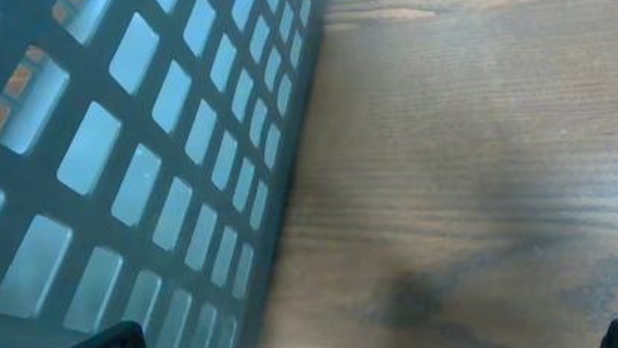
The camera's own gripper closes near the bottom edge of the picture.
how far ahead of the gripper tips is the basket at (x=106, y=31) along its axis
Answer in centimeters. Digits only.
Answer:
7.0
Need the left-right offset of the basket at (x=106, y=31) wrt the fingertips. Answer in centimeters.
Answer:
left by 7.5
